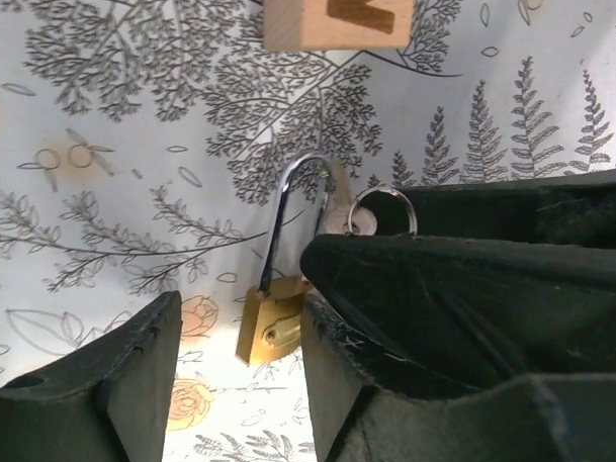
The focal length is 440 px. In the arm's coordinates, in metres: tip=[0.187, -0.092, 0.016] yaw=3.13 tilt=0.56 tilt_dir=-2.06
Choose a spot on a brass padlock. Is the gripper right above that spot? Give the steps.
Brass padlock: at (268, 339)
Spot straight below the gripper: (232, 288)
Gap right in the image ≈ 0.009 m
Gap up in the image ≈ -0.013 m
Image right, in the arm's axes = (cos(yaw), sin(yaw)) = (cos(3.13), sin(3.13)) = (-1.000, 0.012)
Image up, in the arm's axes = (-sin(yaw), cos(yaw)) = (-0.012, -1.000)
Move = gap right * image right + gap up * image up = 0.009 * (-1.000, 0.012) + (-0.013) * (-0.012, -1.000) = (-0.009, 0.013) m
New position = tip + move = (0.187, -0.092) + (-0.009, 0.013) = (0.178, -0.079) m
Distance to move = sqrt((-0.009)^2 + 0.013^2) = 0.016 m
Lined up (within 0.02 m)? 0.016 < 0.02, so yes
